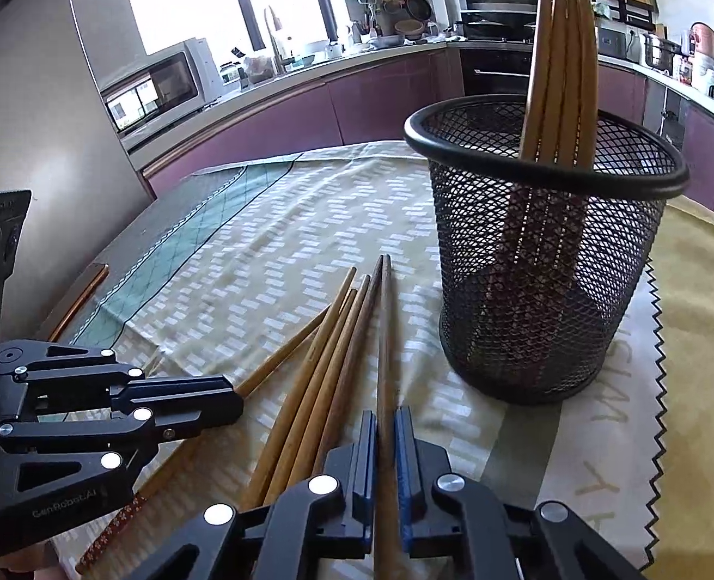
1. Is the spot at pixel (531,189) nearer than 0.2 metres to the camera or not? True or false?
true
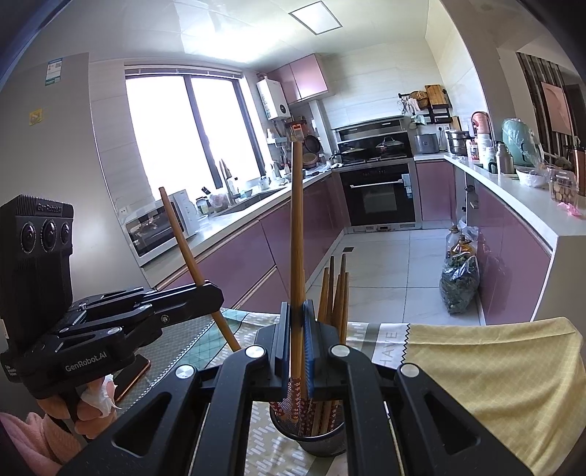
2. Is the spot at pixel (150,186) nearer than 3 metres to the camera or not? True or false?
true
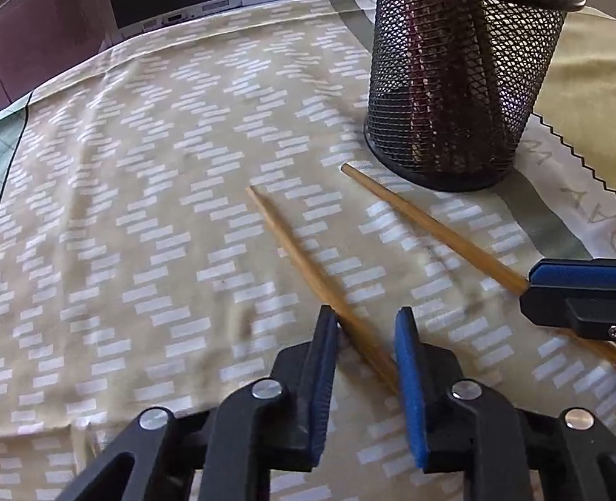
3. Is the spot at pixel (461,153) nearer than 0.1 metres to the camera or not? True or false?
false
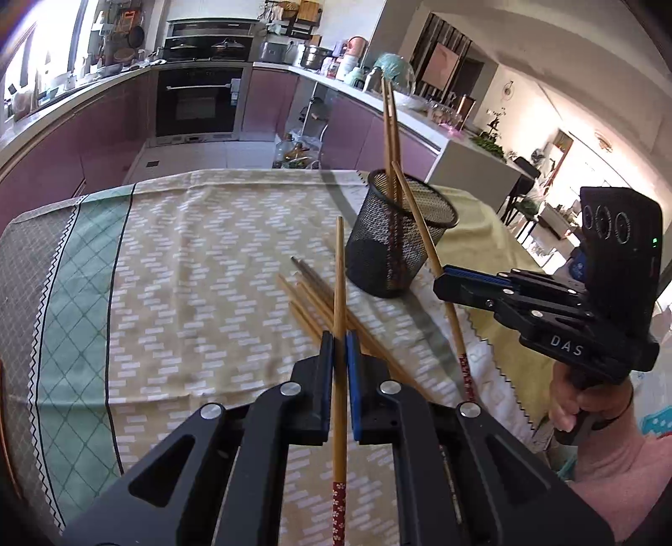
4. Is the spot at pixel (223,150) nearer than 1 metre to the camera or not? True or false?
false
